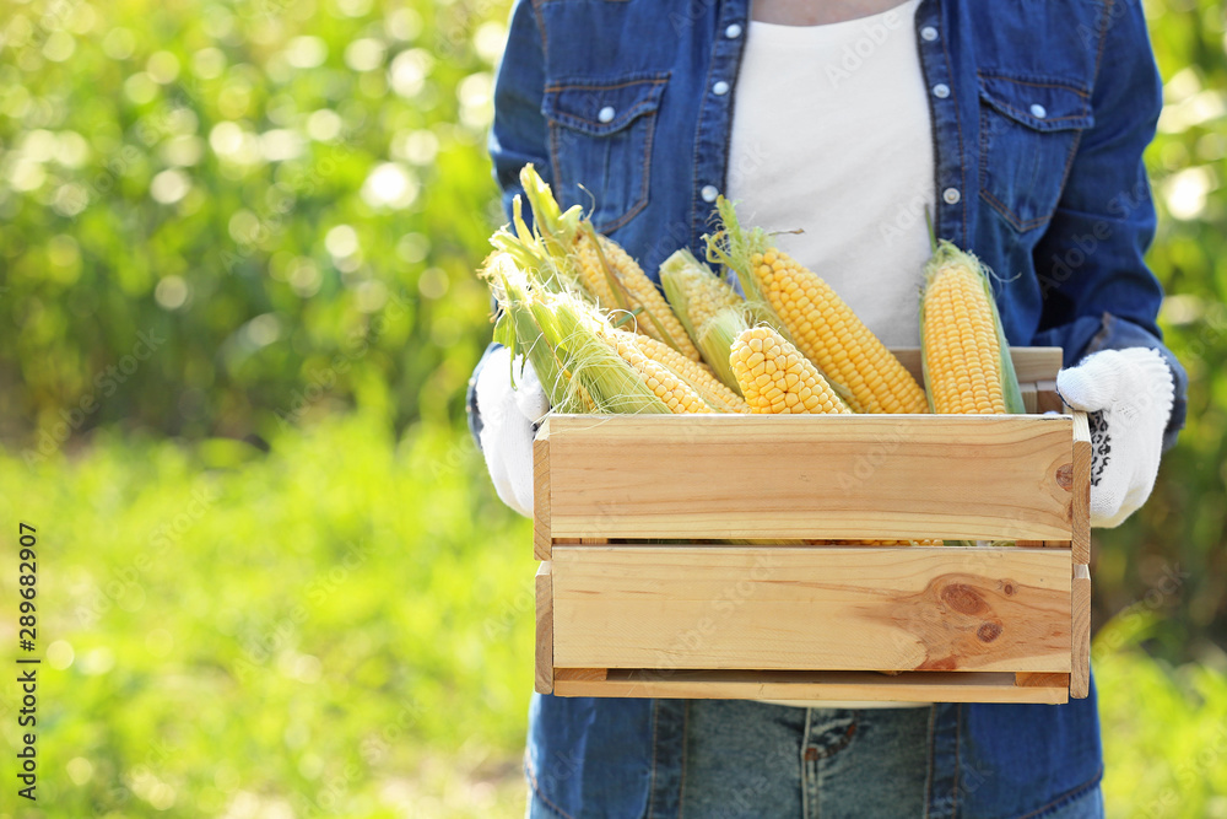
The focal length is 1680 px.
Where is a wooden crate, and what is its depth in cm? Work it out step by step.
Location: (799, 588)
Edges: (539, 559), (1088, 544)
Size in the image = √((1088 - 539)² + (559 - 544)²) = 549 px
Physical size ≈ 36.8 cm
Distance = focal length · physical size / size in the image = 1680 · 36.8 / 549 = 112.6 cm
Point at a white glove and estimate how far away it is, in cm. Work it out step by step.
Location: (1120, 425)
Edges: (1118, 524), (1120, 350)
Size in the image = √((1120 - 1118)² + (524 - 350)²) = 174 px
Physical size ≈ 12.5 cm
Distance = focal length · physical size / size in the image = 1680 · 12.5 / 174 = 120.7 cm
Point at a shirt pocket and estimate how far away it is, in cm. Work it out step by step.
Location: (604, 144)
Edges: (600, 231), (607, 80)
Size in the image = √((607 - 600)² + (231 - 80)²) = 151 px
Physical size ≈ 12.6 cm
Distance = focal length · physical size / size in the image = 1680 · 12.6 / 151 = 140.2 cm
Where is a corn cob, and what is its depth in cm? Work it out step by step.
Location: (817, 322)
Edges: (719, 209), (923, 410)
Size in the image = √((923 - 719)² + (410 - 209)²) = 286 px
Physical size ≈ 21.4 cm
Distance = focal length · physical size / size in the image = 1680 · 21.4 / 286 = 125.7 cm
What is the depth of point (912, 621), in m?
1.124
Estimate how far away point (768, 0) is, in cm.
140.0
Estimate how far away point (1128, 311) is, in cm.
138.2
